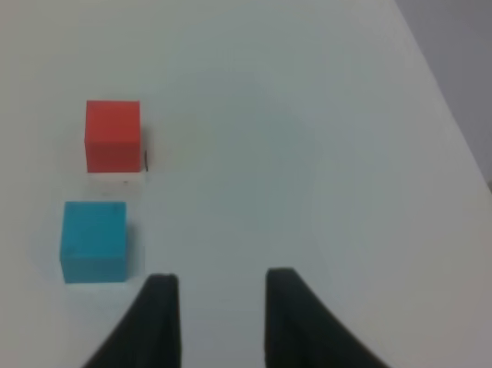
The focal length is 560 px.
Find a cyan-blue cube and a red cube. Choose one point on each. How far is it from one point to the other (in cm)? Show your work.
Cyan-blue cube: at (93, 242), depth ~ 35.7 cm
Red cube: at (112, 132), depth ~ 41.0 cm
Offset in the image plane ~ 7.2 cm
Depth offset = 41.0 - 35.7 = 5.3 cm
Total distance = sqrt(offset in the image plane**2 + depth offset**2) = sqrt(7.2**2 + 5.3**2) = 8.9 cm
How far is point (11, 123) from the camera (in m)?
0.458
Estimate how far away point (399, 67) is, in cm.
55.1
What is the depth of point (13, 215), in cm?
40.6
